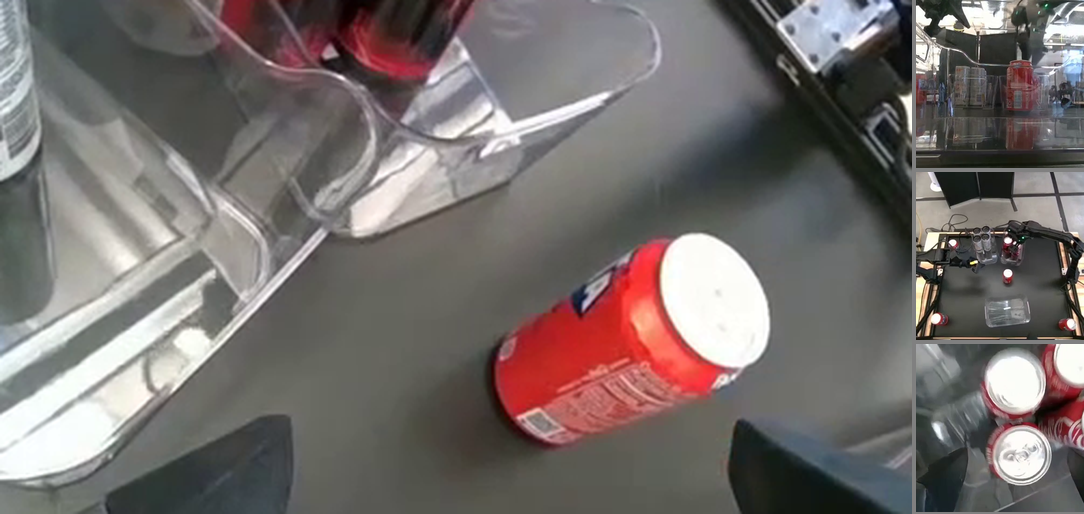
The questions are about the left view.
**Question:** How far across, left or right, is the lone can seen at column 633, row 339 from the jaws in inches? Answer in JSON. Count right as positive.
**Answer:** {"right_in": 2.3}

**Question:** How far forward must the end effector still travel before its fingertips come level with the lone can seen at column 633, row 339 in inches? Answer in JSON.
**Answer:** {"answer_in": 5.9}

